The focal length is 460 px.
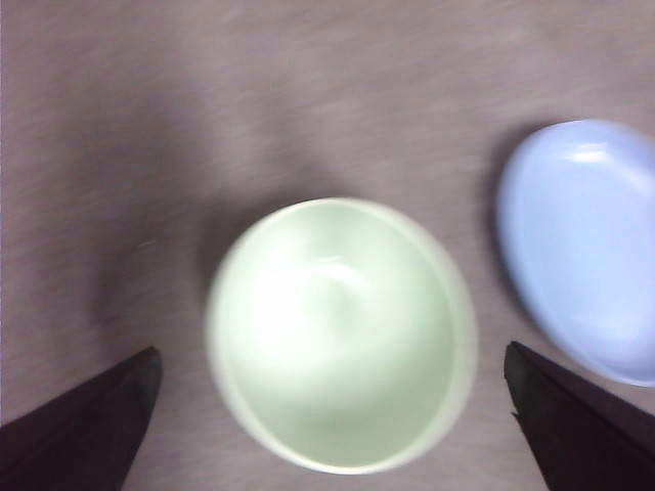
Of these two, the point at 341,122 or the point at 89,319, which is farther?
the point at 341,122

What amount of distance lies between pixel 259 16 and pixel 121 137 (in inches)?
5.32

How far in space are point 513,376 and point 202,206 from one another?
222 mm

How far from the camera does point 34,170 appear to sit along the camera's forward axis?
26.5cm

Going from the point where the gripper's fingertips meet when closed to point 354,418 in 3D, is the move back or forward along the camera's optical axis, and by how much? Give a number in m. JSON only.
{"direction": "forward", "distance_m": 0.131}

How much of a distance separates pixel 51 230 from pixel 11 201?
0.027 meters

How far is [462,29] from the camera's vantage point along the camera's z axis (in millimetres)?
394

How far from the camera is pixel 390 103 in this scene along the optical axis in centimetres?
35.0

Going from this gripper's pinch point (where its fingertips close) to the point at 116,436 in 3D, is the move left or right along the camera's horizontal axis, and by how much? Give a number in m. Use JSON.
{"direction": "left", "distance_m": 0.048}

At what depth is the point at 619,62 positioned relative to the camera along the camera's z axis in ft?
1.459

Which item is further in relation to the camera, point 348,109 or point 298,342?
point 348,109

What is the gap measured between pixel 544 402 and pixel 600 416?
17 millimetres

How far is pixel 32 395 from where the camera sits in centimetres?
23.8

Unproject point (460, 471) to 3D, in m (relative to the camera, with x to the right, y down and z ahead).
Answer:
(0.079, 0.142, 0.295)

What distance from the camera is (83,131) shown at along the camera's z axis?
278 millimetres

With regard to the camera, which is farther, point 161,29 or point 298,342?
point 161,29

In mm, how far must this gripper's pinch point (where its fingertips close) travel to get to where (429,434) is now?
142

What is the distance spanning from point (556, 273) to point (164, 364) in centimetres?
27.4

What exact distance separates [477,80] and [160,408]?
0.334 meters

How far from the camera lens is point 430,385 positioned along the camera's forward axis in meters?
0.257

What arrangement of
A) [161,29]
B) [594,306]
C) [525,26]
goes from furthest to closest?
[525,26]
[594,306]
[161,29]

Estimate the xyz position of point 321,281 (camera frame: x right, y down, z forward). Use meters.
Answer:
(-0.008, 0.022, 0.292)

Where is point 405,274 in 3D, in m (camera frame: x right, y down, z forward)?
(0.042, 0.017, 0.279)

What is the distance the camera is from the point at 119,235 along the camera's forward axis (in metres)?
0.270

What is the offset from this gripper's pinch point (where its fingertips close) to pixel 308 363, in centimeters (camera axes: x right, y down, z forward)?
(-1.7, 4.0, 15.0)

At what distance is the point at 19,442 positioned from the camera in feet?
0.256

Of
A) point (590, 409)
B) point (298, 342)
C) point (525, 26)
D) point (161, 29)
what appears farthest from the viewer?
point (525, 26)
